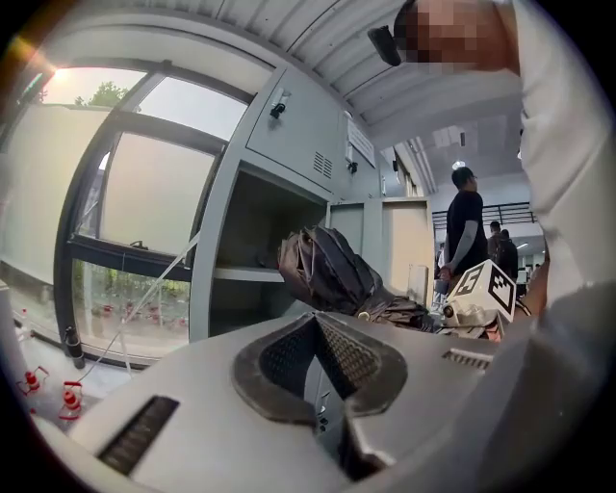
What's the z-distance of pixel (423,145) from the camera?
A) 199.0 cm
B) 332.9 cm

B)

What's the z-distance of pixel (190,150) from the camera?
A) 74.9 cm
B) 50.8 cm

A)

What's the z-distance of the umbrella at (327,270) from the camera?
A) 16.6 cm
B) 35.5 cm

A)

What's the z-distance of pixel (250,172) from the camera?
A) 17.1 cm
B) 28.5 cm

B)

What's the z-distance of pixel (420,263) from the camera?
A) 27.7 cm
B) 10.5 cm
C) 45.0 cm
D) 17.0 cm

A)

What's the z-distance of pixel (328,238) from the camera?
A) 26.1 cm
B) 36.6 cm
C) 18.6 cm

C)

